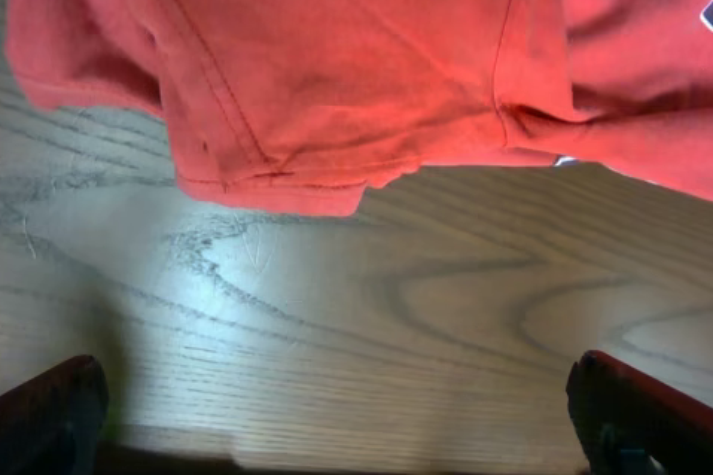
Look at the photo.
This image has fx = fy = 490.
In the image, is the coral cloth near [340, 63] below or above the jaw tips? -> above
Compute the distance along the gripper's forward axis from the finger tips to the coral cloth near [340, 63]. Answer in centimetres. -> ~12.1 cm
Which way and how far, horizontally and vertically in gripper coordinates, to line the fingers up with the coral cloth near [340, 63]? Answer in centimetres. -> 0.1 cm to the right, 4.0 cm up
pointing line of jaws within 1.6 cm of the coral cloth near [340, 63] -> no
